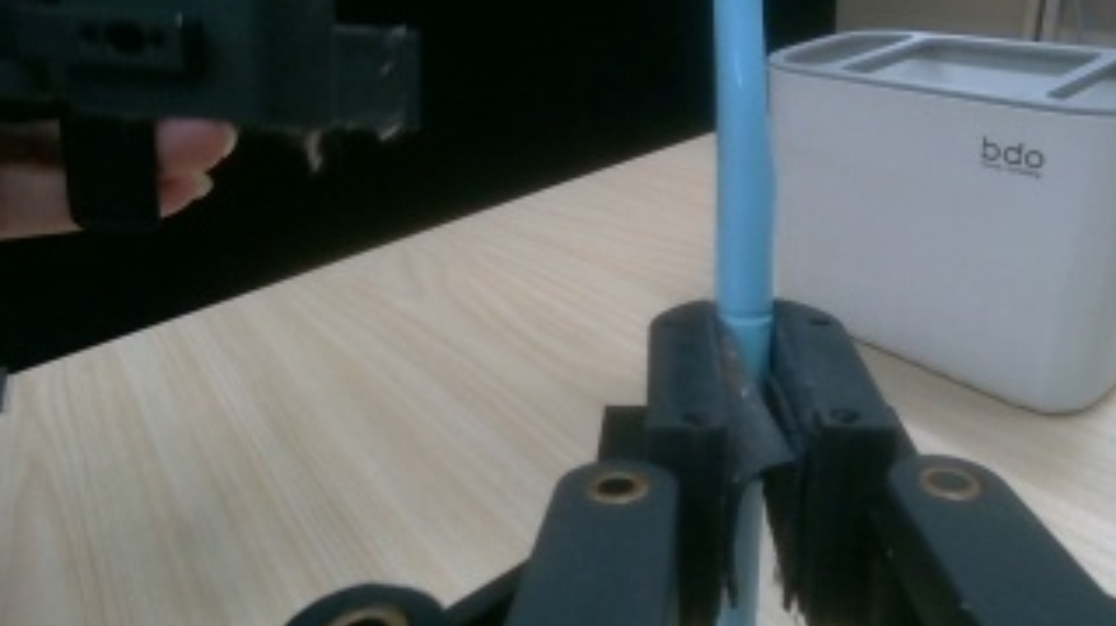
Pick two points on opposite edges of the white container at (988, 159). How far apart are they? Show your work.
True size ≈ 13.4 cm
Edge pixels: (965, 378), (999, 41)
Size in the image = √((999 − 965)² + (378 − 41)²) = 339 px
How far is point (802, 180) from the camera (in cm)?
30.7
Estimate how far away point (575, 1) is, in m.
0.804
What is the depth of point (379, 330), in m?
0.368
